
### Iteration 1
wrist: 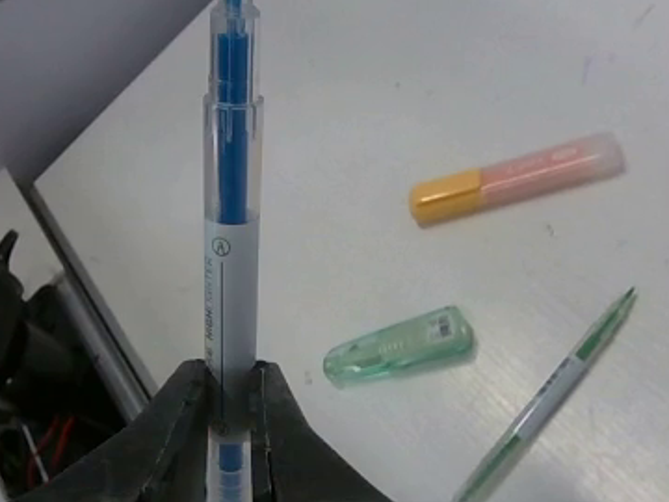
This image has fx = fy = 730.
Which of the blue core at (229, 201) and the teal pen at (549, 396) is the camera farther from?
The teal pen.
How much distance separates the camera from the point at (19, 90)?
~676 mm.
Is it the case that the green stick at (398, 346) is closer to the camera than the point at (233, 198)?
Nope.

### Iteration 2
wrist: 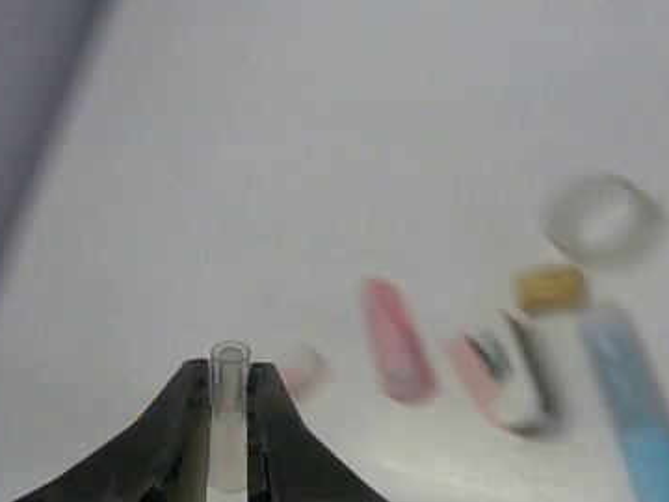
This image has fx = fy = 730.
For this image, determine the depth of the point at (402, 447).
~438 mm.
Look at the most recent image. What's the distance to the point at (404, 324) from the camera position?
~464 mm.

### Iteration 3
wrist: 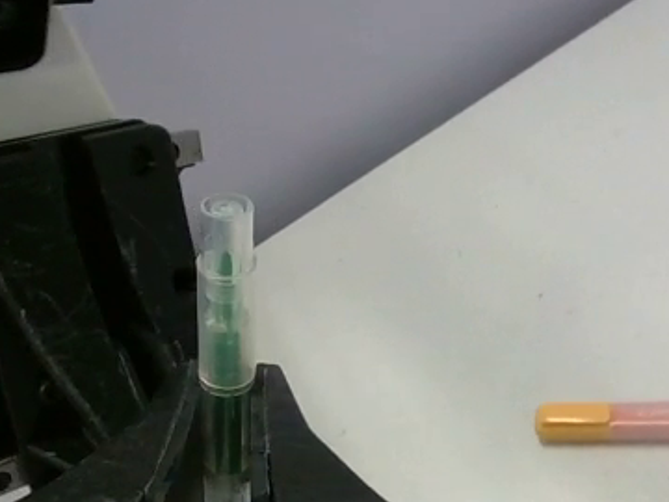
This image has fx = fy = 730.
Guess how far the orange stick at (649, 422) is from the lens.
~436 mm.
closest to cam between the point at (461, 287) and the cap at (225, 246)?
The cap at (225, 246).

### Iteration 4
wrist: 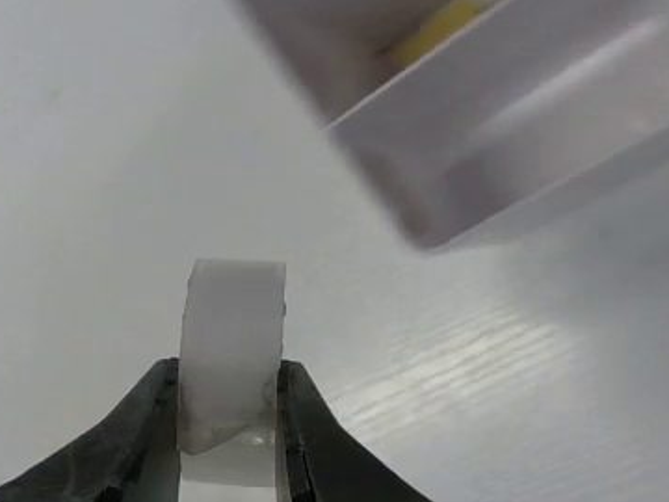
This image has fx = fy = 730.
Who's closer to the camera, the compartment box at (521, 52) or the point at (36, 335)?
The compartment box at (521, 52).
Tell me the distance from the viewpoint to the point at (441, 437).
~308 mm.
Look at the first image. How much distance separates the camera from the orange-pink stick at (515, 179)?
~425 mm.
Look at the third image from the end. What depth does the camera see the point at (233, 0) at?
~712 mm.
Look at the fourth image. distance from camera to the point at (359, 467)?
~88 mm.
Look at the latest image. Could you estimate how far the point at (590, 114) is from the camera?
~280 mm.
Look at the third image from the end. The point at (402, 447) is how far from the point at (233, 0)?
~473 mm.
